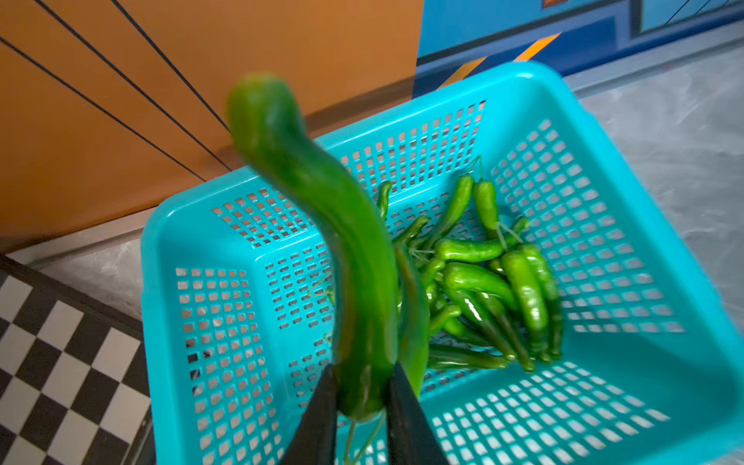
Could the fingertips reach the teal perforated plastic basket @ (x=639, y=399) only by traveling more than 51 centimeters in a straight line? No.
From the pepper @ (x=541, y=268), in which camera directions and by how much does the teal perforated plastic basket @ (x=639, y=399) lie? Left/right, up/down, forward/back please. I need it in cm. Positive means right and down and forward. [2.6, 7.5, -6.0]
